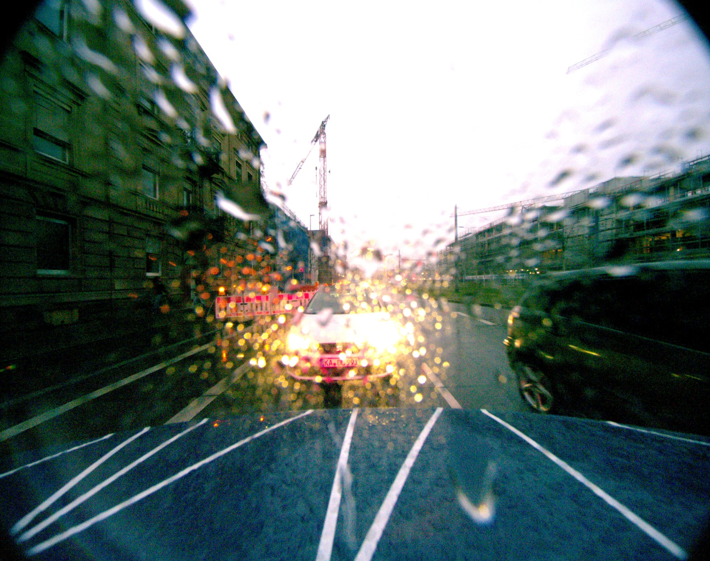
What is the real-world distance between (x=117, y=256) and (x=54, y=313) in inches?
109

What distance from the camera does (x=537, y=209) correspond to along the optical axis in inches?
2527

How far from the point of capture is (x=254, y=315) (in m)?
10.7

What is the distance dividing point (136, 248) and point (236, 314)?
5.04m

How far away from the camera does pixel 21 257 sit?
7.00 m

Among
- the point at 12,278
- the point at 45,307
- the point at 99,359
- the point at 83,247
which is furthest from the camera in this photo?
the point at 83,247

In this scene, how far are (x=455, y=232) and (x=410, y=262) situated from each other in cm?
2516

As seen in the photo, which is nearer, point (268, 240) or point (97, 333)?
point (97, 333)

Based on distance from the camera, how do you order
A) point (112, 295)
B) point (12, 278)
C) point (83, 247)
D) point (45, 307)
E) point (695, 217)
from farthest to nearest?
point (695, 217), point (112, 295), point (83, 247), point (45, 307), point (12, 278)

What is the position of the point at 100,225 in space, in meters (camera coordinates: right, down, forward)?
(-9.43, -2.12, 9.18)

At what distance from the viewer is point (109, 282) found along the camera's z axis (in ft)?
31.0

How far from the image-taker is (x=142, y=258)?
35.4ft

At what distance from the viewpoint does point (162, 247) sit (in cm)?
1209

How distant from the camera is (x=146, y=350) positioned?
6409 millimetres

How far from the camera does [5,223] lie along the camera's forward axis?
668 centimetres

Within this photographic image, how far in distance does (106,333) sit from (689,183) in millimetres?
66651

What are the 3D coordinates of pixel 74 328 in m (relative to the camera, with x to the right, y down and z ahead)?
(-9.23, 1.49, 8.16)

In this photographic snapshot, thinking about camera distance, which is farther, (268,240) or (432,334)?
(268,240)

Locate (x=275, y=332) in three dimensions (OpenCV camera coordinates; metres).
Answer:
(-3.57, 2.19, 11.02)

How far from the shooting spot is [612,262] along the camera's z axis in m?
44.2

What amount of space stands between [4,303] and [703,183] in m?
69.5

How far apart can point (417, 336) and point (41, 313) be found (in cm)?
1116
